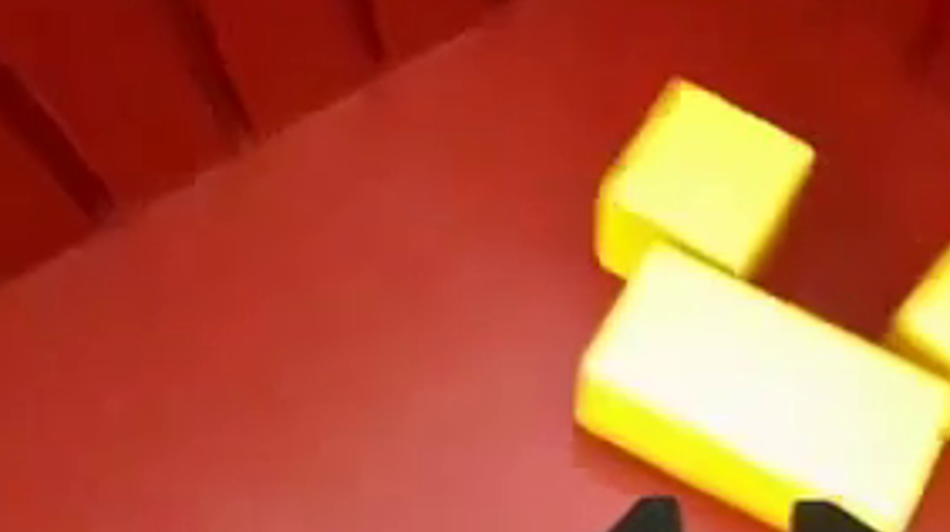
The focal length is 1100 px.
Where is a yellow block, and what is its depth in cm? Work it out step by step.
Pixel: (736, 392)
Edge pixels: (602, 329), (924, 482)
Span in the image = sqrt((924 - 602)^2 + (482 - 329)^2) = 357 px
Real span ≈ 6.2 cm
Distance from the camera = focal length * real span / span in the image = 1100 * 6.2 / 357 = 19.1 cm
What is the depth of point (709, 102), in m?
0.214
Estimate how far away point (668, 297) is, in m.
0.197
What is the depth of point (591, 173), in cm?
23.8
